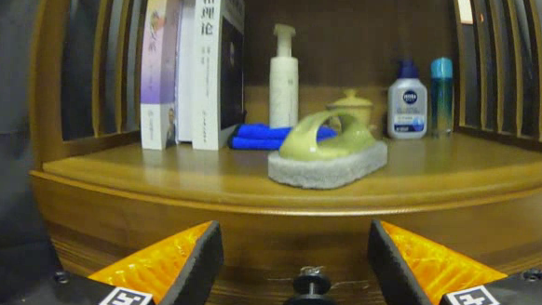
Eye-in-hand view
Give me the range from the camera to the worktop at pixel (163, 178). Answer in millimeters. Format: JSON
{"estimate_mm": 247}
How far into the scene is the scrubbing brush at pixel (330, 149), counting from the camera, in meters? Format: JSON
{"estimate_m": 0.23}
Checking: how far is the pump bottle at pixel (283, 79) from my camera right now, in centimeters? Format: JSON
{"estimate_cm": 42}
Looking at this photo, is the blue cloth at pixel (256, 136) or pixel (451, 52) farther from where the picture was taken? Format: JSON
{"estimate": "pixel (451, 52)"}
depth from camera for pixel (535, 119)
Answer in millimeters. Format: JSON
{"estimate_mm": 261}
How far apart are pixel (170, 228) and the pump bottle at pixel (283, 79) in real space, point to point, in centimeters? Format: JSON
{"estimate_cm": 30}
